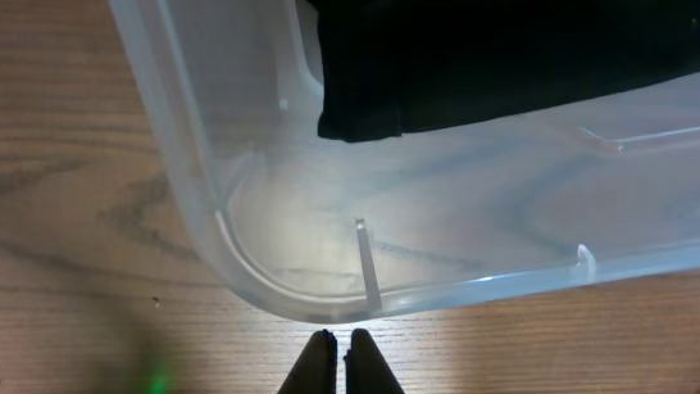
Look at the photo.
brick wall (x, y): Not in view
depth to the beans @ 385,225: Not in frame
